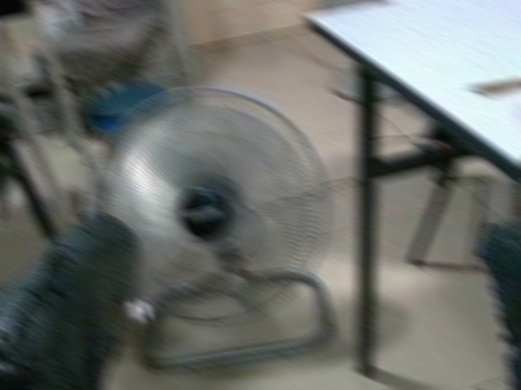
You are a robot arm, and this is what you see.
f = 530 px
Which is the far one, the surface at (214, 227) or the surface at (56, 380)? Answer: surface at (214, 227)
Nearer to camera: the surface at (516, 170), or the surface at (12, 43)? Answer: surface at (516, 170)
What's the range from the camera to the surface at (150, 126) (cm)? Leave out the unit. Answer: 100.8
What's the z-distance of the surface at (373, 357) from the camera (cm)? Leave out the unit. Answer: 103.7
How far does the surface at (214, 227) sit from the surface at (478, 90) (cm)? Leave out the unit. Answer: 58.2
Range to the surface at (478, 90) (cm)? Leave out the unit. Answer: 44.4
